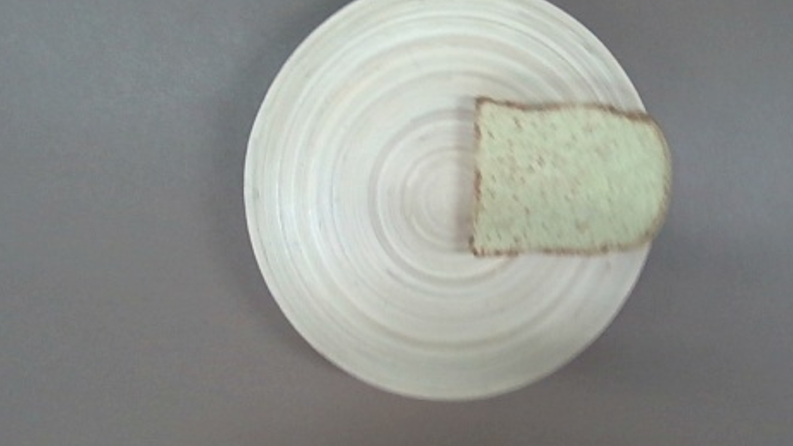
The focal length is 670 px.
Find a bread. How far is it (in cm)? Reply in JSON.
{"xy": [572, 175], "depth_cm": 48.6}
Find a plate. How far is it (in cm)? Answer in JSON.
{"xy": [359, 186], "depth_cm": 49.5}
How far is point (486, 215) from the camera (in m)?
0.500
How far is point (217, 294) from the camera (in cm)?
51.1
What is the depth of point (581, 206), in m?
0.492
